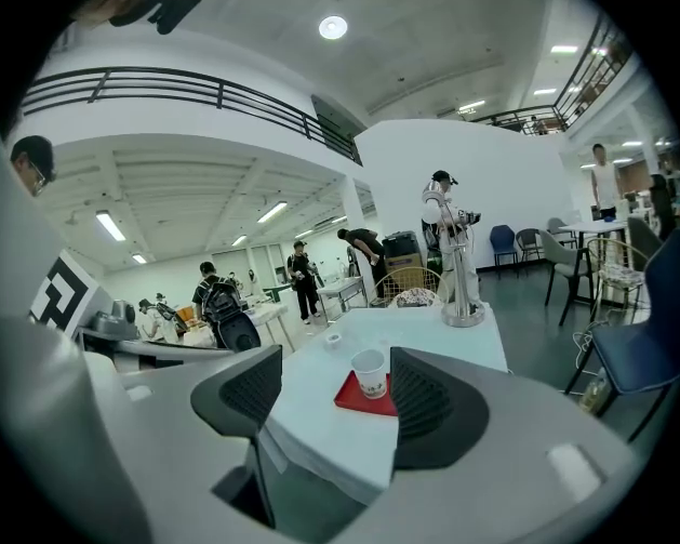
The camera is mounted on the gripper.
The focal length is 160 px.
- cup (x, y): 370,373
